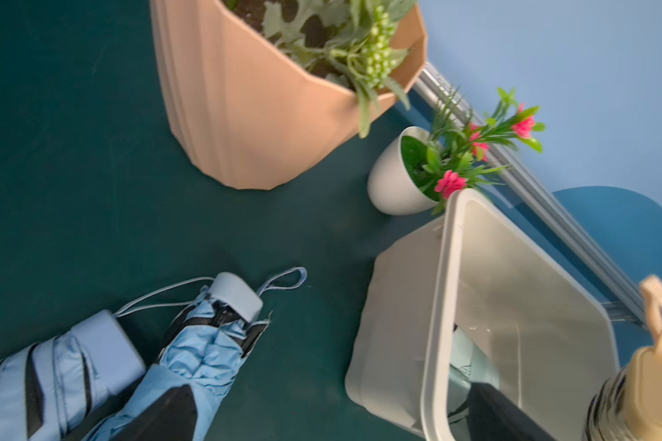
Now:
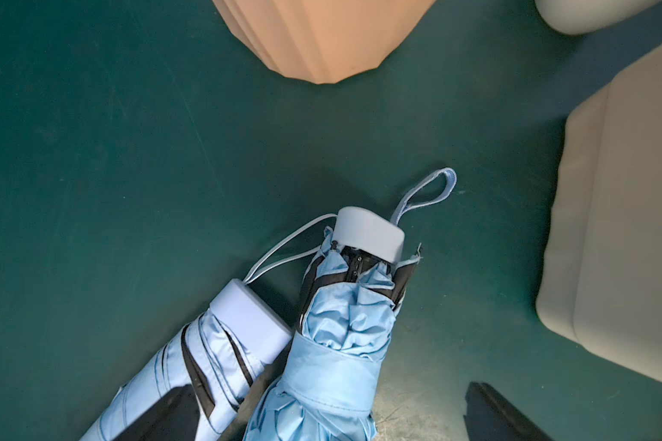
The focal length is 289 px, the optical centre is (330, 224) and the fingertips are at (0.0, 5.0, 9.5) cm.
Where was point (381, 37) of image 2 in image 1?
[274, 172]
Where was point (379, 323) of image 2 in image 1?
[228, 363]
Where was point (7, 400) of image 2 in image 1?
out of view
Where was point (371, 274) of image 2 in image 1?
[231, 326]
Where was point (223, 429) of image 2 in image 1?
out of view
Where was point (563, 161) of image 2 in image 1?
[371, 283]
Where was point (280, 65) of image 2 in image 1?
[201, 163]
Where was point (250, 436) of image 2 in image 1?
out of view
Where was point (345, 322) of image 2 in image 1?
[200, 357]
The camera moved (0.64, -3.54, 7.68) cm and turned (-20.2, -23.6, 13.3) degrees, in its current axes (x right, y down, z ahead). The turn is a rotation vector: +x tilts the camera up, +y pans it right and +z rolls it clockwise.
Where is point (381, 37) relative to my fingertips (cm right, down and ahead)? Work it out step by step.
Match in image 1: (274, 172)
Lens distortion: small, but non-square pixels can throw off triangulation
Depth ~ 15.1 cm
Right of the camera ~ 2.7 cm
Down from the camera ~ -9.2 cm
Offset = (right, down, depth) - fingertips = (2.7, -9.2, 15.1) - (0.0, 5.0, 9.5) = (2.7, -14.2, 5.6) cm
Between the fingers? no
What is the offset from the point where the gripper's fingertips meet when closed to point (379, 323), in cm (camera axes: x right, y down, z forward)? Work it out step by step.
Match in image 1: (228, 363)
Lens distortion: small
Without the rotation = (228, 363) rotated by (20.2, 23.6, -13.3) degrees = (374, 252)
Shift in y = 252 - 323 = -71 px
Pixels from centre = 252 - 224 = 28 px
Depth = (focal length * move down - pixels from centre * move ahead) / shift = (289 * (-3.54) - 28 * 7.68) / (-71) = (-1023.06 - 215.04) / (-71) = -1238.1 / (-71) = 17.4 cm
Right of the camera ~ 3.0 cm
Down from the camera ~ 5.6 cm
Offset = (right, down, depth) - fingertips = (3.0, 5.6, 17.4) - (0.0, 5.0, 9.5) = (3.0, 0.6, 7.9) cm
Between the fingers? no
